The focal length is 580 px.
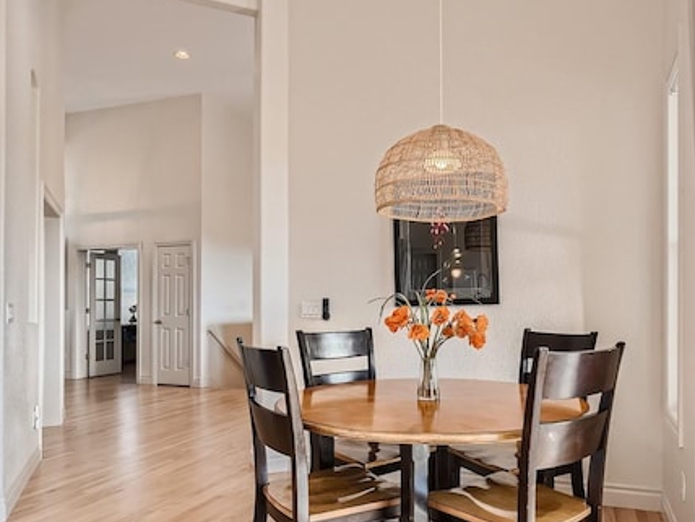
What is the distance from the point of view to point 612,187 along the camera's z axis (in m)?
3.27

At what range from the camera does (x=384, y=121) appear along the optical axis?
12.9 ft

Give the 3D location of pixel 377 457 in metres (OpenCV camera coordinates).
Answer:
(0.17, 1.07, 3.07)

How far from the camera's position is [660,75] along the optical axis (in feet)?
10.5

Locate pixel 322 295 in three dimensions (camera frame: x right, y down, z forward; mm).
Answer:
(-165, 243, 4037)

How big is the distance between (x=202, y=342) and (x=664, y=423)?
6529mm

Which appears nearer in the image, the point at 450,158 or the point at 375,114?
the point at 450,158

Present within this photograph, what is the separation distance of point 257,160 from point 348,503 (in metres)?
2.80

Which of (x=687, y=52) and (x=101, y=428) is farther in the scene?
(x=101, y=428)

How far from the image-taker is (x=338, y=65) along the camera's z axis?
162 inches

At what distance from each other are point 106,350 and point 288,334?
6.53 m

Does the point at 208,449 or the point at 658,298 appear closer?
the point at 658,298

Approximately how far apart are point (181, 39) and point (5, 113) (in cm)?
379

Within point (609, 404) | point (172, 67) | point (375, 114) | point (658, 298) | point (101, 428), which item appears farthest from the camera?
point (172, 67)

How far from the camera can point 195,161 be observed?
860cm

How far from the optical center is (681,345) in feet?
7.99

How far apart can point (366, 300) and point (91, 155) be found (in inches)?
276

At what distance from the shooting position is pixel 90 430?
5443 millimetres

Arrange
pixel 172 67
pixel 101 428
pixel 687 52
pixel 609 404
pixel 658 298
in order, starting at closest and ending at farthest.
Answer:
pixel 609 404
pixel 687 52
pixel 658 298
pixel 101 428
pixel 172 67

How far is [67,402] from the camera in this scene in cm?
701

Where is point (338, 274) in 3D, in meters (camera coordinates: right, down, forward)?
(-0.05, 0.10, 4.00)

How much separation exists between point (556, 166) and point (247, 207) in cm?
618

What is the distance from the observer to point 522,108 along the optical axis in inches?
140
